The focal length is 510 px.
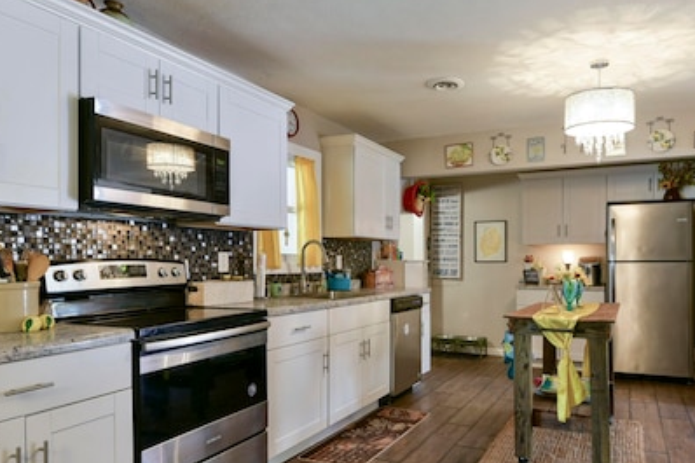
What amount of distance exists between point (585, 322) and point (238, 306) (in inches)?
72.9

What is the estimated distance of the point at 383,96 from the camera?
13.0 ft

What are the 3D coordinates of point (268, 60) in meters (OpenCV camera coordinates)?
(-0.47, -1.06, 3.36)

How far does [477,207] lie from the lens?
20.3ft

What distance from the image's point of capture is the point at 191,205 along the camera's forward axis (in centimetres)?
264

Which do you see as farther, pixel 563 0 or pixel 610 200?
pixel 610 200

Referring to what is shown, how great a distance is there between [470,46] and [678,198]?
10.1 feet

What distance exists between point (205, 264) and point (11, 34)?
5.15 ft

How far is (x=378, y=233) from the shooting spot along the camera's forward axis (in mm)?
4690

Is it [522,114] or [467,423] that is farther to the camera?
[522,114]

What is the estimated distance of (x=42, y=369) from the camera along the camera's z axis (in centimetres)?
173

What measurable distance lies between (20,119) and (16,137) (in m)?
0.07

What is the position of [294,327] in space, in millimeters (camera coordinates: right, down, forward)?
(-285, 546, 2920)

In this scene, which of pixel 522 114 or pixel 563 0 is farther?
pixel 522 114

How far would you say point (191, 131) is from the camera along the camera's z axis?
2.67 meters

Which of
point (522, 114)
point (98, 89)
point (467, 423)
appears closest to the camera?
point (98, 89)

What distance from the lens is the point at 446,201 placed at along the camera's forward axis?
20.9 feet

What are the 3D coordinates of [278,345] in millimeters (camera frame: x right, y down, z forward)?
(-357, 617, 2798)

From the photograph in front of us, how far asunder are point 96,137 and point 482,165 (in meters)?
3.49

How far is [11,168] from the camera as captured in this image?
202cm

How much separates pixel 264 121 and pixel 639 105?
2968mm

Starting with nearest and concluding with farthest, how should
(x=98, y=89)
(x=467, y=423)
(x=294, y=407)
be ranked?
(x=98, y=89)
(x=294, y=407)
(x=467, y=423)

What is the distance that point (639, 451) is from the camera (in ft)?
9.40
